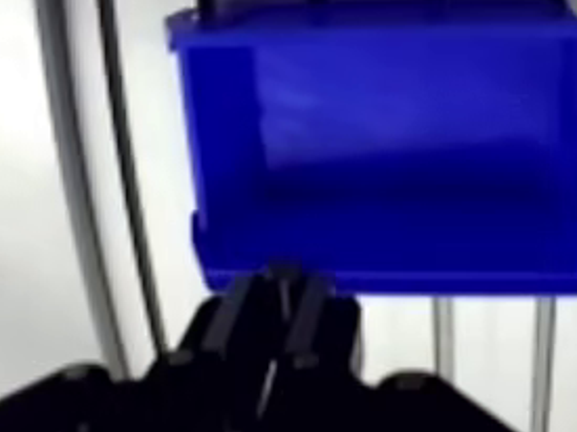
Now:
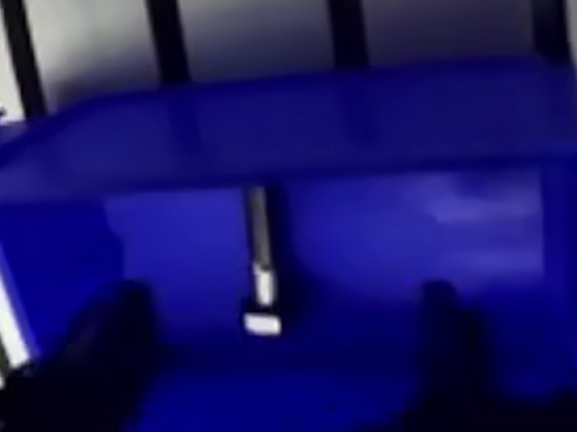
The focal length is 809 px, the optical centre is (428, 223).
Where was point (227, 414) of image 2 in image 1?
[336, 218]
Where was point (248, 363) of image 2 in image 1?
[342, 194]
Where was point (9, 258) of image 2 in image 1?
[197, 105]
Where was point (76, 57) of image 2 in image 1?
out of view
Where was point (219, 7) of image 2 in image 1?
out of view
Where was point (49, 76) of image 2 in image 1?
out of view
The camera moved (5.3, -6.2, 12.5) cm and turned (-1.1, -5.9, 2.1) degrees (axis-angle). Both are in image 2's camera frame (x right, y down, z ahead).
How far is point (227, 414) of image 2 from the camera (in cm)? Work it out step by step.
In image 1: (336, 218)
Lens distortion: too large to triangulate
Estimated depth ≈ 21.8 cm
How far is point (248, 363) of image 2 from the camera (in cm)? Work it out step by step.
In image 1: (342, 194)
Lens distortion: small
Corrected for the turn = (342, 194) rotated by (1.1, 5.9, -2.1) degrees = (424, 180)
Disparity in y = 180 - 363 = -183 px
Pixels from centre = 180 - 223 = -43 px
Depth = (focal length * move down - pixels from centre * move ahead) / disparity = (809 * (-6.2) - (-43) * 12.5) / (-183) = (-5015.8 - (-537.5)) / (-183) = -4478.3 / (-183) = 24.5 cm
